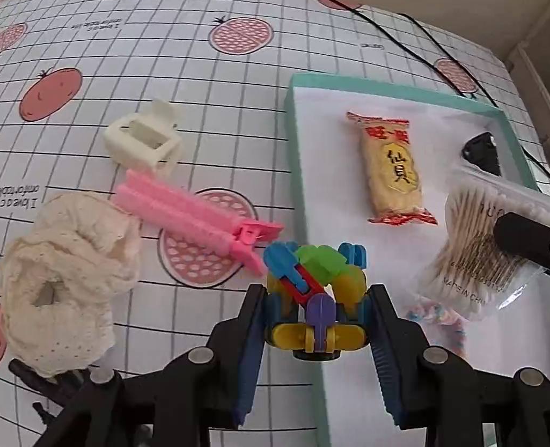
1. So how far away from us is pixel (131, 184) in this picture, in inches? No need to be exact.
8 inches
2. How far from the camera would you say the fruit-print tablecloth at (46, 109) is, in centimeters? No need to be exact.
23 centimeters
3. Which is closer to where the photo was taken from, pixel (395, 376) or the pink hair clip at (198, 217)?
pixel (395, 376)
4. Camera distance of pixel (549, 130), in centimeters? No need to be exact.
35 centimeters
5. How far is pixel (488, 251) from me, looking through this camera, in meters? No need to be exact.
0.14 meters
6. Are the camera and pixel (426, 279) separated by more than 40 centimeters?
no
